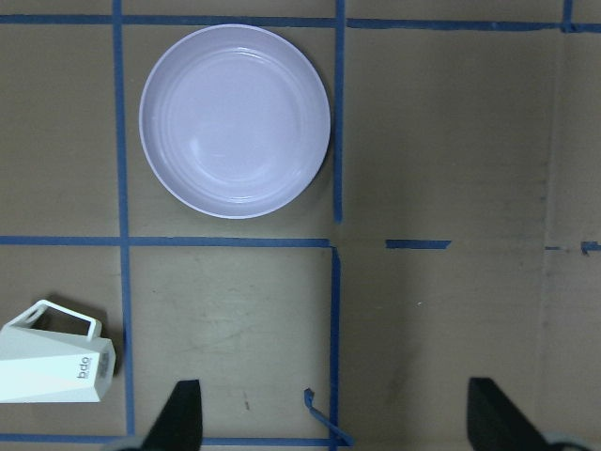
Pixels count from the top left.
(1) Sideways move to line up with the plate near <235, 107>, please.
a: 8.6 centimeters to the right
b: 8.6 centimeters to the left
Solution: b
(2) Is moving up or moving down in the wrist cam view what aims the gripper at the plate near <235, 107>?
a: down
b: up
Solution: b
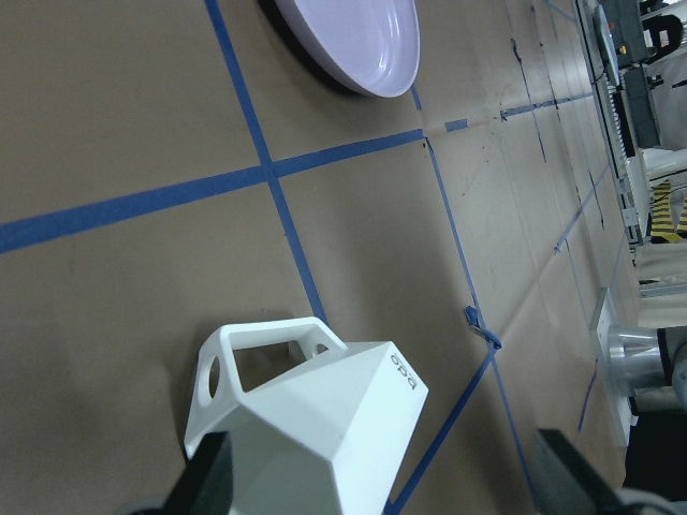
(3) Is moving up or moving down in the wrist cam view what aims the gripper at the plate near <363, 40>?
a: down
b: up
Solution: b
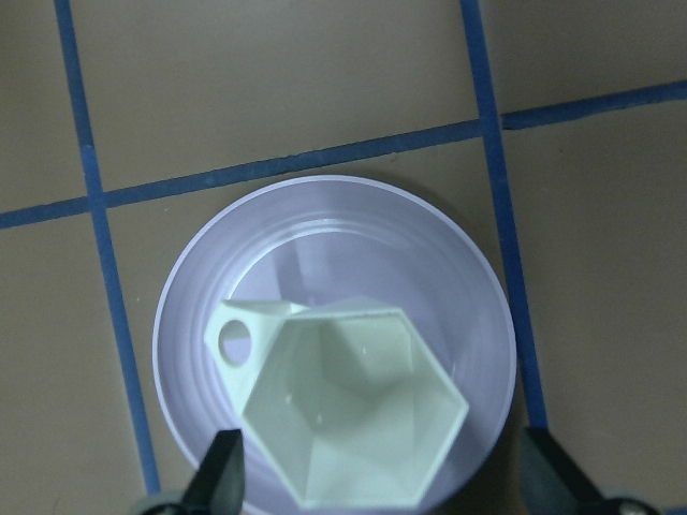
(4) Is moving up or moving down in the wrist cam view what aims the gripper at the plate near <318, 240>?
a: down
b: up
Solution: b
